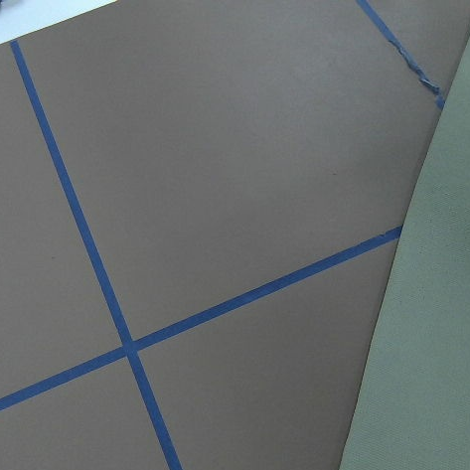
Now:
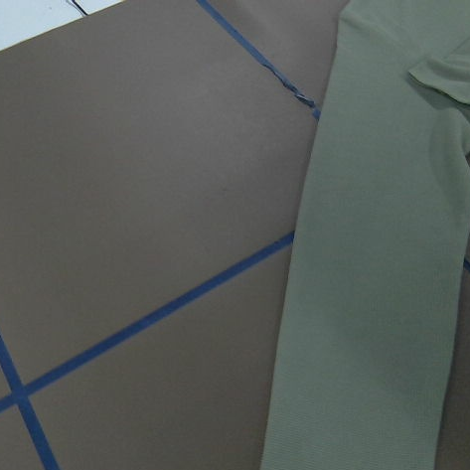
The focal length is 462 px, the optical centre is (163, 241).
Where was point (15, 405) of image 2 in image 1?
[125, 358]
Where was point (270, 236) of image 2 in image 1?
[377, 228]
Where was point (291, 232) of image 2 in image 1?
[399, 226]
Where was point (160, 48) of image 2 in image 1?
[282, 12]
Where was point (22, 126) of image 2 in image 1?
[138, 86]
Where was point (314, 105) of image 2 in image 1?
[439, 93]
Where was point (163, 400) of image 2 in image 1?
[258, 371]
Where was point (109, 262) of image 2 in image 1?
[216, 235]
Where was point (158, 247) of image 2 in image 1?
[264, 226]
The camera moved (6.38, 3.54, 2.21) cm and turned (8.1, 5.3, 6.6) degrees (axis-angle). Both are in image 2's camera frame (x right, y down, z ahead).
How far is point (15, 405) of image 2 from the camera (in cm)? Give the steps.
In image 1: (125, 358)
Lens distortion: small
Without the rotation = (125, 358) rotated by (-8.1, -5.3, -6.6) degrees = (97, 439)
Shift in x = 97 - 15 = 82 px
Pixels from centre = 97 - 163 = -66 px
Depth = (focal length × move right - pixels from centre × move ahead) / shift = (462 × 6.38 - (-66) × 2.21) / 82 = (2947.56 - (-145.86)) / 82 = 3093.42 / 82 = 37.7 cm
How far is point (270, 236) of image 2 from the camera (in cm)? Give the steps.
In image 1: (377, 228)
Lens distortion: small
Without the rotation = (377, 228) rotated by (-8.1, -5.3, -6.6) degrees = (328, 271)
Shift in x = 328 - 270 = 58 px
Pixels from centre = 328 - 163 = 165 px
Depth = (focal length × move right - pixels from centre × move ahead) / shift = (462 × 6.38 - 165 × 2.21) / 58 = (2947.56 - 364.65) / 58 = 2582.91 / 58 = 44.5 cm
